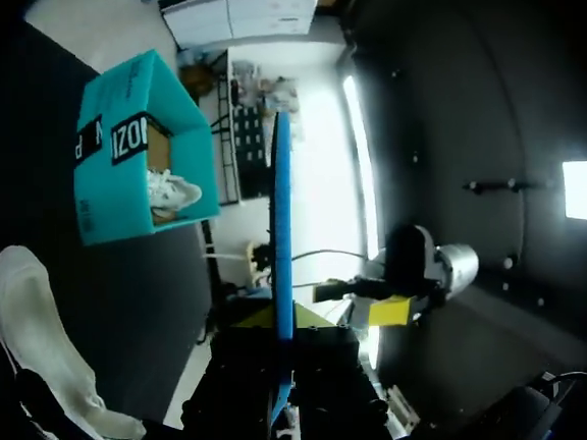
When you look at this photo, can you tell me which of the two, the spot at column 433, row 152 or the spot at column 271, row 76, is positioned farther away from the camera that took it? The spot at column 271, row 76.
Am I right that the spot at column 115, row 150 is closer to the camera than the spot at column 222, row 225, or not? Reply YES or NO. YES.
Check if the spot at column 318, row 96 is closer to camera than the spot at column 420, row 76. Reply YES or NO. NO.
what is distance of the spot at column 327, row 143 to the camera Roughly 315cm.
